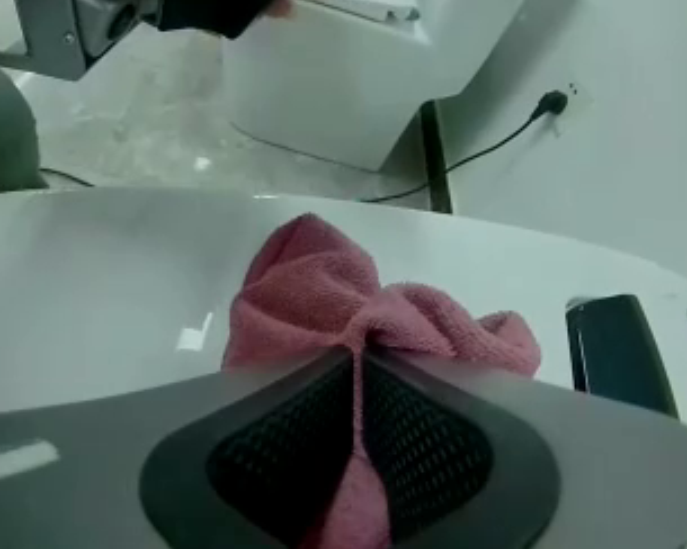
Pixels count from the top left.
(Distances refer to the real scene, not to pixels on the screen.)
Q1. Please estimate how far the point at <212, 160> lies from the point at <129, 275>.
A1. 677 mm

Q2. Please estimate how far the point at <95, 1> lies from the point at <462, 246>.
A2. 195 mm

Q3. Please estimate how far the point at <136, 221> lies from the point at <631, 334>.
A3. 248 mm

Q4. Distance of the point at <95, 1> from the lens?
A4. 81 mm

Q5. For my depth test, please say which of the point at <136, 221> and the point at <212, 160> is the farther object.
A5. The point at <212, 160>

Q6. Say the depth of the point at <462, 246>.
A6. 170 mm

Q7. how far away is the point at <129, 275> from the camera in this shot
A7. 139 mm

